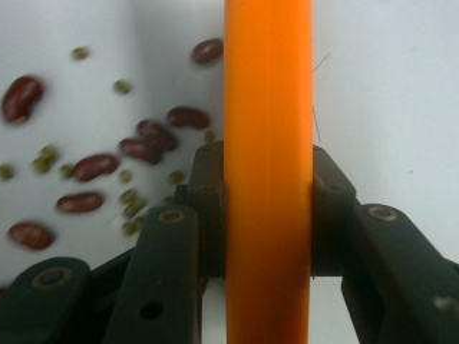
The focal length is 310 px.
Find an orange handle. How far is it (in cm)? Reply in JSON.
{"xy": [267, 25], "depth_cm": 6.5}
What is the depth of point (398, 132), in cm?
18.5
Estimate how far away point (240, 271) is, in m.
0.068
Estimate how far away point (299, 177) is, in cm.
6.6
